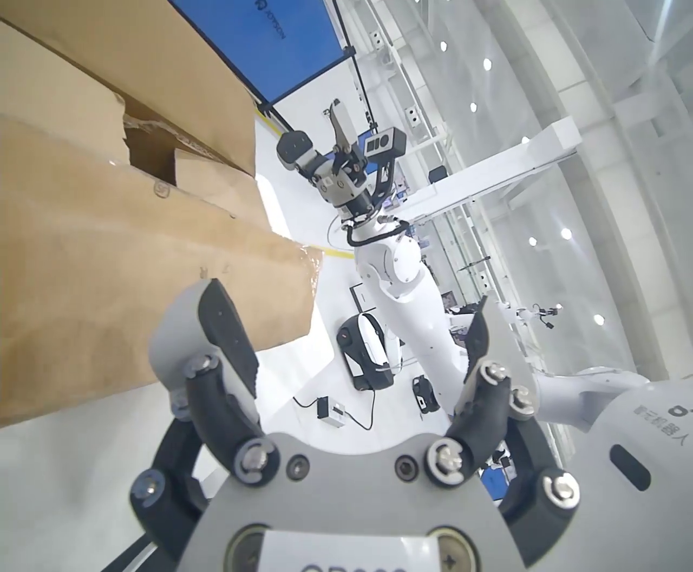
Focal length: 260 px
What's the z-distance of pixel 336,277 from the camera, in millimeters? About 3103 mm from the camera.
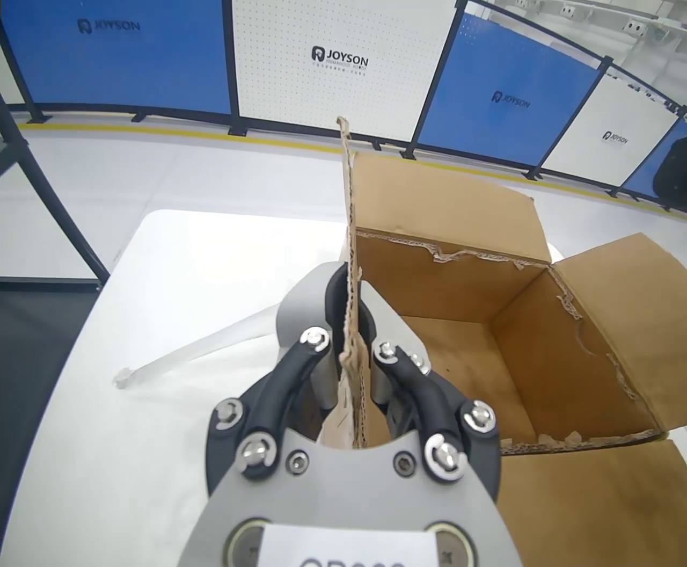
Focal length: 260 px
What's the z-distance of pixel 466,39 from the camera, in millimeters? About 1699 mm from the camera.
